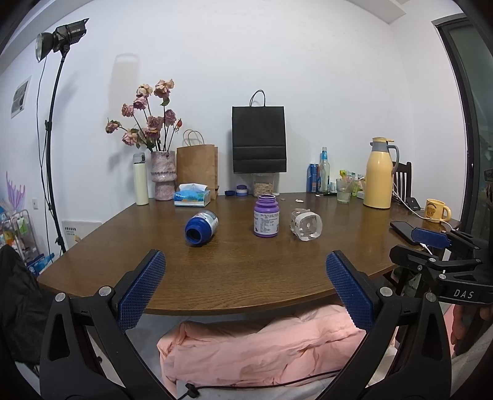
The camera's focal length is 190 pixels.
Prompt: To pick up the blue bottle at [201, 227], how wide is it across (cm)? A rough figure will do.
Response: Roughly 6 centimeters

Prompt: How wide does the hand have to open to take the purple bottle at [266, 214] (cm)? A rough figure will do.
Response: Roughly 6 centimeters

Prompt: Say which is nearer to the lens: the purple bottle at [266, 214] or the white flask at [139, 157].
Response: The purple bottle

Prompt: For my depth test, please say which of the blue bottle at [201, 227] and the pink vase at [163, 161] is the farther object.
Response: The pink vase

